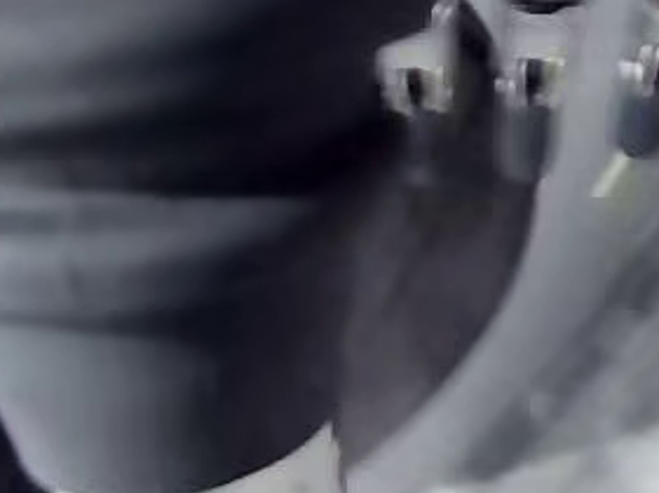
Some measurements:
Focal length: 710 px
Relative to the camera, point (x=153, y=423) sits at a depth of 2.5 inches.
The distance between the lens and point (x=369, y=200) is 2.6 inches.
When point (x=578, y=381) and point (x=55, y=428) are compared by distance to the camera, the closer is point (x=55, y=428).
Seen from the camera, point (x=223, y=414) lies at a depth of 2.6 inches.
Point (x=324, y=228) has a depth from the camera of 2.5 inches.
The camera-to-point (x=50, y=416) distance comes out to 2.6 inches.
